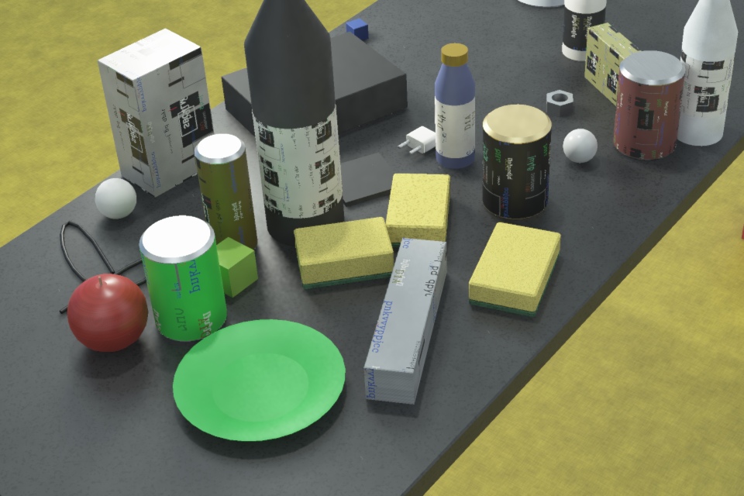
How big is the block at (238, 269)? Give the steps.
Physical size ≈ 5.4 cm
Edges: (233, 239), (242, 290)
Size in pixels = √((242 − 233)² + (290 − 239)²) = 52 px
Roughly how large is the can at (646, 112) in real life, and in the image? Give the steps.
Physical size ≈ 12.7 cm
Edges: (641, 160), (654, 51)
Size in pixels = √((654 − 641)² + (160 − 51)²) = 110 px
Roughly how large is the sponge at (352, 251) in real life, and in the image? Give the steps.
Physical size ≈ 9.8 cm
Edges: (298, 259), (390, 246)
Size in pixels = √((390 − 298)² + (259 − 246)²) = 93 px
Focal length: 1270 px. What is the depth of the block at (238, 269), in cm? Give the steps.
Depth = focal length × physical size / size in pixels = 1270 × 5.4 / 52 = 131.9 cm
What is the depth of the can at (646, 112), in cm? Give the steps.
Depth = focal length × physical size / size in pixels = 1270 × 12.7 / 110 = 146.6 cm
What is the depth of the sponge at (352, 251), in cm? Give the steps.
Depth = focal length × physical size / size in pixels = 1270 × 9.8 / 93 = 133.8 cm
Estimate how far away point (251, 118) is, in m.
1.561
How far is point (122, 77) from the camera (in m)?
1.399
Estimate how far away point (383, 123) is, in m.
1.585
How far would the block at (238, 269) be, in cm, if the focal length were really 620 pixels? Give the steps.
Depth = focal length × physical size / size in pixels = 620 × 5.4 / 52 = 64.4 cm
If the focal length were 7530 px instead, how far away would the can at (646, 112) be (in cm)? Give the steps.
Depth = focal length × physical size / size in pixels = 7530 × 12.7 / 110 = 869.4 cm
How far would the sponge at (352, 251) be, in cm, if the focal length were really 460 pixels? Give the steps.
Depth = focal length × physical size / size in pixels = 460 × 9.8 / 93 = 48.5 cm
